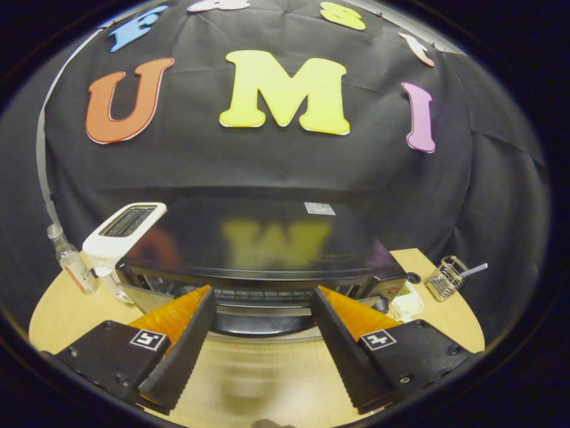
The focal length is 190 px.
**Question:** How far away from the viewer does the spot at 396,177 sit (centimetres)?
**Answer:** The camera is 55.8cm from the spot at 396,177.

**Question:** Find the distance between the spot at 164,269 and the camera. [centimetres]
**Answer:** 15.7cm from the camera.

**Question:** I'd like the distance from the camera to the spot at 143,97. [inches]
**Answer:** That's 12.7in.

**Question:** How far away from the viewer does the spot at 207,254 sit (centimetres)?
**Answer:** Roughly 19.2cm from the viewpoint.

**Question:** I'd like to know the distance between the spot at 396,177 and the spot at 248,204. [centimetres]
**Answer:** Approximately 50.6cm.

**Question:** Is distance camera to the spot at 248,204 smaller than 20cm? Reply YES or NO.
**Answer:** NO

